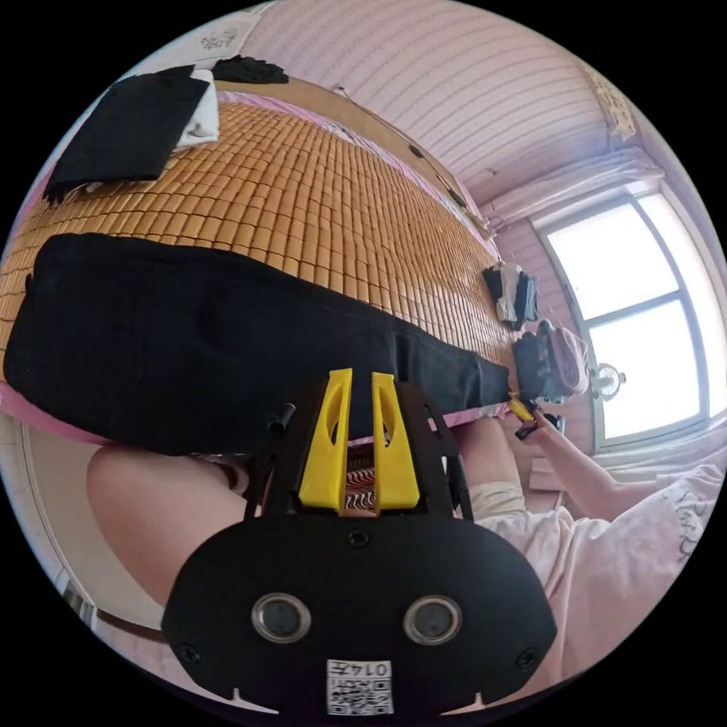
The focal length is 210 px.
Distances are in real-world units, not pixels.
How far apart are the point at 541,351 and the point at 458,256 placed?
1.859ft

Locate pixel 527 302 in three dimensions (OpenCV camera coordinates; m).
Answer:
(0.771, -0.325, 0.815)

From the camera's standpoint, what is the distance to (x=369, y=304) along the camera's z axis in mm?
370

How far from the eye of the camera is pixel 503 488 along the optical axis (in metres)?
0.357

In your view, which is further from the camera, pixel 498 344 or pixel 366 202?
pixel 498 344

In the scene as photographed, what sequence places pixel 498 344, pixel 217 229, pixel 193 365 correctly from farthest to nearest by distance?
pixel 498 344 → pixel 217 229 → pixel 193 365

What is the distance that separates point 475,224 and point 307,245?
56.83 inches

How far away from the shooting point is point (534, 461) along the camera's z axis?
138.7 centimetres

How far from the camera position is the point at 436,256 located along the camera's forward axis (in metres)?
0.606

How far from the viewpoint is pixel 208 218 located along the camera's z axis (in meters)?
0.213

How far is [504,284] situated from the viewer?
812mm

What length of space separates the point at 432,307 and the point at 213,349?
471mm

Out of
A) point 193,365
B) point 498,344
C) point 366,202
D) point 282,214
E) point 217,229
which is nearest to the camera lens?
point 193,365

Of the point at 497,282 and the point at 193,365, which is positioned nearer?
the point at 193,365

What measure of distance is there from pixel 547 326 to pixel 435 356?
779 mm

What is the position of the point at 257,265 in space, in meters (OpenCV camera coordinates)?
(-0.139, -0.134, 0.233)

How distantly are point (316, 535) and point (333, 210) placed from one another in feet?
1.655

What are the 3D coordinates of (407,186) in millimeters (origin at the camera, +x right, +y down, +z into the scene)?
(160, -719, 639)

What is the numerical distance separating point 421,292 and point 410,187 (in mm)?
576

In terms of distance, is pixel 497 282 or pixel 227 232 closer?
pixel 227 232

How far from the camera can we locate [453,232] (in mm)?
801

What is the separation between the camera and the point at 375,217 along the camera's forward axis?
0.456 m

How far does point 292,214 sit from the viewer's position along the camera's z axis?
0.306m
